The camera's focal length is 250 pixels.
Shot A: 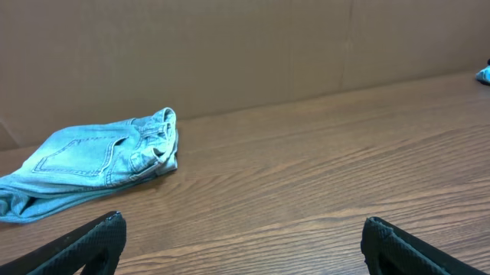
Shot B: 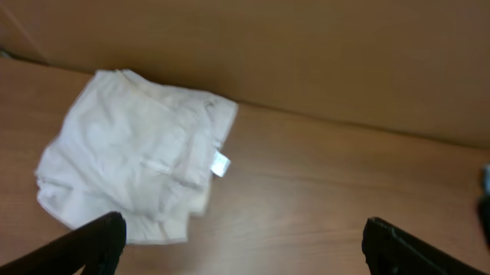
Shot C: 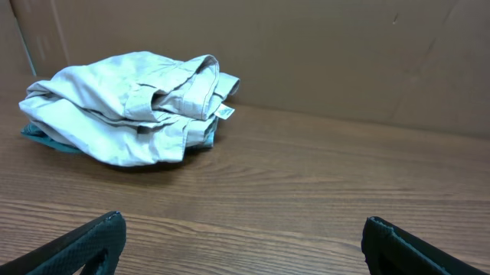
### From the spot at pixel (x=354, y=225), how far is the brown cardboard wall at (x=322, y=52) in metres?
0.374

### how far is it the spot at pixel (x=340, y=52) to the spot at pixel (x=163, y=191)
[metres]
0.459

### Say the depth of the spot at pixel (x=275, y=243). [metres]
0.287

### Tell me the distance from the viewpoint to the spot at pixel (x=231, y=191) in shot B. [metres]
0.520

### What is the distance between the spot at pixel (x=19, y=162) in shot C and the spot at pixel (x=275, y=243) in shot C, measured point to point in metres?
0.366

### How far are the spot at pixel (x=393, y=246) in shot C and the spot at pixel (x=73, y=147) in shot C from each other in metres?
0.430

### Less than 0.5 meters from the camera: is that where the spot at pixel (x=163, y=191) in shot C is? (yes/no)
Yes.

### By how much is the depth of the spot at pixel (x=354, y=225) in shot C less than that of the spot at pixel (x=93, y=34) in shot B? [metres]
0.118

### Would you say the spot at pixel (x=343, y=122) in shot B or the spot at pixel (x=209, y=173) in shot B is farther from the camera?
spot at pixel (x=343, y=122) in shot B

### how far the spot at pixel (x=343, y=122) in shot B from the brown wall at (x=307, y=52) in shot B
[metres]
0.295

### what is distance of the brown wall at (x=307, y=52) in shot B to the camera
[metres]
0.425

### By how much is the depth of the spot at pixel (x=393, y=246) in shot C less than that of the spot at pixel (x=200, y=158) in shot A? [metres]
0.381

